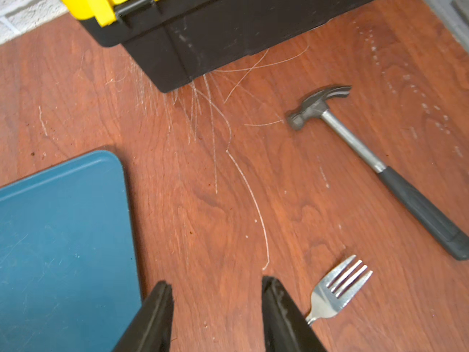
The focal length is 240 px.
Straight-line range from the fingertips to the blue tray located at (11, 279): 301 millimeters.
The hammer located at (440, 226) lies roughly 197 millimeters from the fingertips.
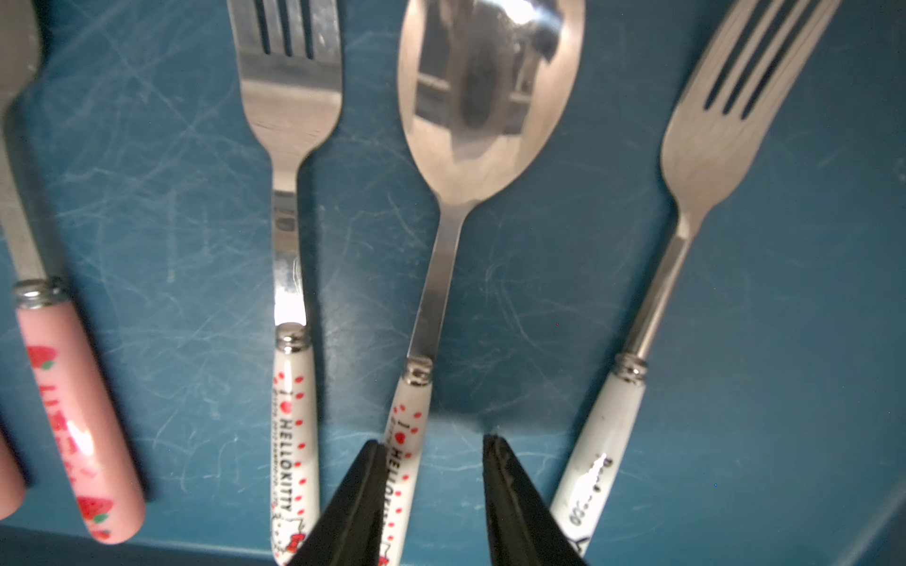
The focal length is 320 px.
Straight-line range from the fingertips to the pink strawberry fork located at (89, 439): 110 millimeters.
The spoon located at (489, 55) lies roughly 102 millimeters from the fingertips.
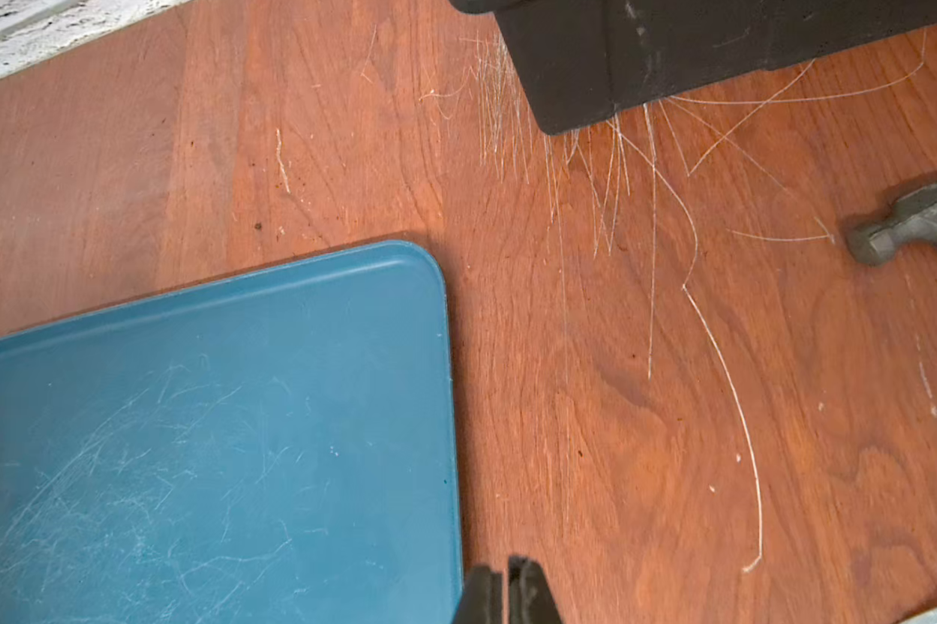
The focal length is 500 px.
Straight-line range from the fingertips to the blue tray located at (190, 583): 254 millimeters.
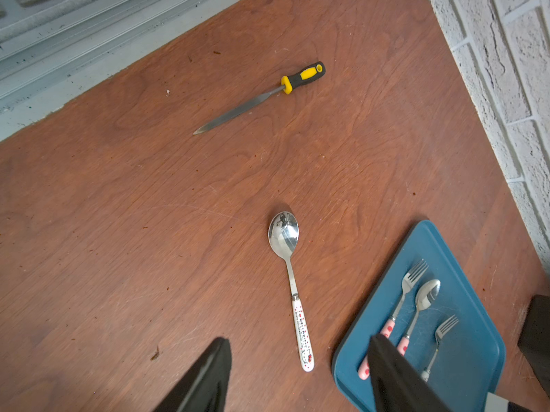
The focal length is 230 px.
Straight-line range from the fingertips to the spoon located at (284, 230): 164 millimeters.
